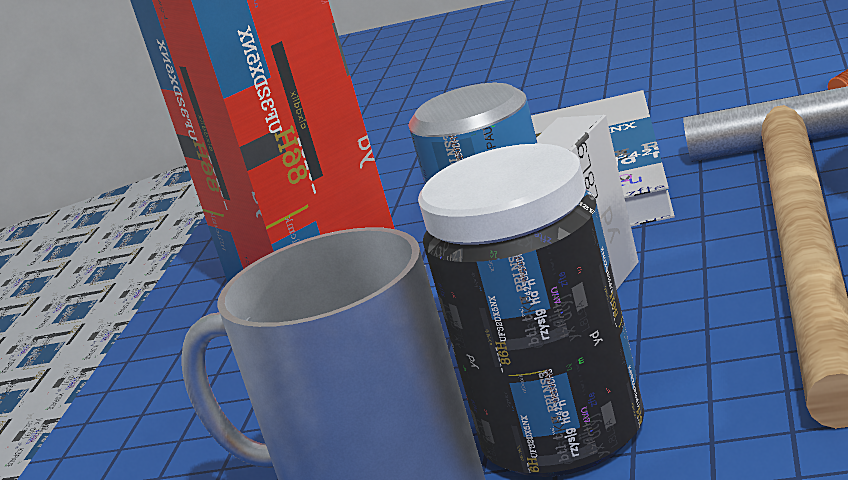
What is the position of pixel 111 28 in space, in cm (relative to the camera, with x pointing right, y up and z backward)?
(-77.6, 52.5, -360.3)

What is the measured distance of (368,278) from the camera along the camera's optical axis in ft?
1.991

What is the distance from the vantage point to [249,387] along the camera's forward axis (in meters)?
0.563

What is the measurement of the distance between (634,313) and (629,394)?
0.119m

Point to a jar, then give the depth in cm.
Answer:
(532, 309), 55.7 cm

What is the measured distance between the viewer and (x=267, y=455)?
61.3 centimetres

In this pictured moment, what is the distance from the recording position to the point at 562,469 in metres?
0.585

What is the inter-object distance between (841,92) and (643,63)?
24.3 cm

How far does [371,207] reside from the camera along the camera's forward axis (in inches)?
32.67

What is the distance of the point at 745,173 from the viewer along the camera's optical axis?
0.826 m

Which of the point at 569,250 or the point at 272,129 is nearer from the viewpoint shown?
the point at 569,250

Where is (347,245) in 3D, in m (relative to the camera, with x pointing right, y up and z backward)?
(-0.032, -0.002, -0.602)

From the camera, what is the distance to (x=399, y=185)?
95.4cm

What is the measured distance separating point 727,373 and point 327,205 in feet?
0.883

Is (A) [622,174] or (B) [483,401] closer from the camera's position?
(B) [483,401]

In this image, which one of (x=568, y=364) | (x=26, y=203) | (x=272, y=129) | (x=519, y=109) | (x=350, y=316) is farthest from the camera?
(x=26, y=203)

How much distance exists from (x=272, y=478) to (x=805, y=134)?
359 mm

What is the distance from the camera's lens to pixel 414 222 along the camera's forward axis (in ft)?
2.913
